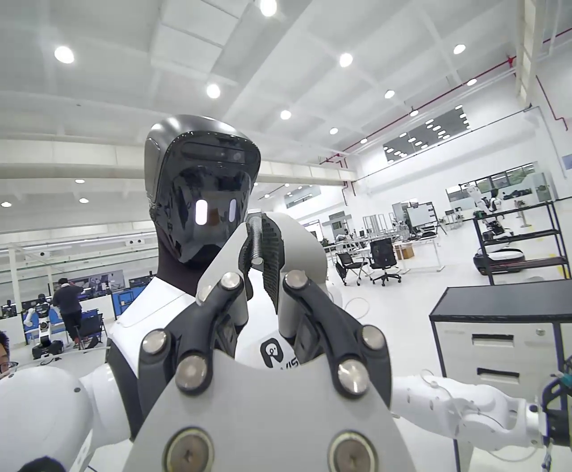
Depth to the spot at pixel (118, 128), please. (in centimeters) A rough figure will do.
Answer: 345 centimeters
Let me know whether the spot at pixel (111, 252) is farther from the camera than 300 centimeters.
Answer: Yes
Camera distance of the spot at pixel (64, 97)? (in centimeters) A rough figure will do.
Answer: 271 centimeters
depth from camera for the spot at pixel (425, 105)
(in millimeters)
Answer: 4550 millimeters
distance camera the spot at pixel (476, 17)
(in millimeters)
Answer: 2635 millimeters
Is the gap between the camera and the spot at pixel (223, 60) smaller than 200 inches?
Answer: Yes
